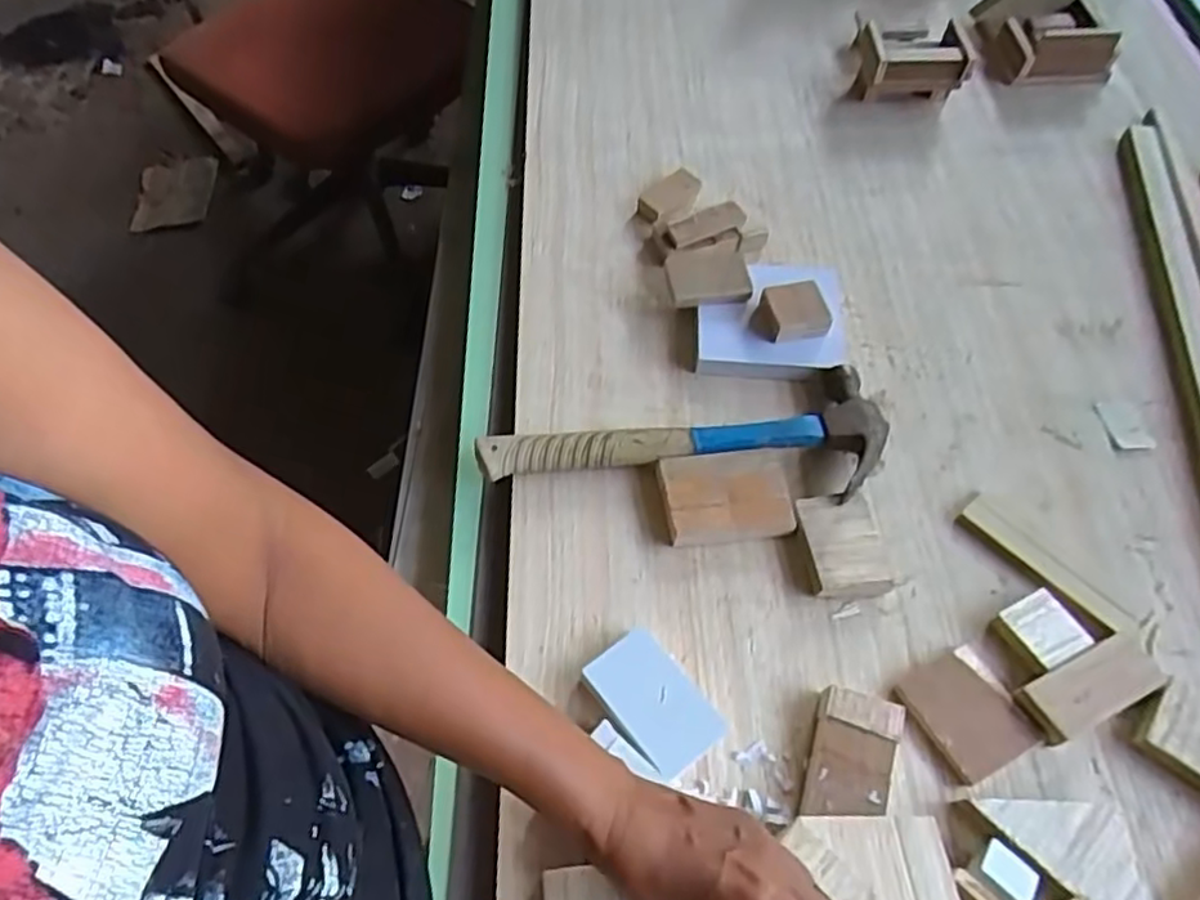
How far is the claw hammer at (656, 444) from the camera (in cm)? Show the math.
Edge pixels: (486, 481), (874, 405)
Physical size across the line of sight ≈ 28.4 cm
Apparent size = √((874 − 486)² + (481 − 405)²) = 395 px
Focal length ≈ 780 px
Depth = focal length × physical size / apparent size = 780 × 28.4 / 395 = 56.1 cm
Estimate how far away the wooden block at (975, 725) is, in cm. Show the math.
Edge pixels: (920, 662), (1001, 768)
Physical size across the line of sight ≈ 8.0 cm
Apparent size = √((1001 − 920)² + (768 − 662)²) = 133 px
Depth = focal length × physical size / apparent size = 780 × 8.0 / 133 = 46.9 cm
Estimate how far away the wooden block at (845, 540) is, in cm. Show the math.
Edge pixels: (832, 494), (858, 599)
Physical size across the line of sight ≈ 7.1 cm
Apparent size = √((858 − 832)² + (599 − 494)²) = 108 px
Depth = focal length × physical size / apparent size = 780 × 7.1 / 108 = 51.3 cm
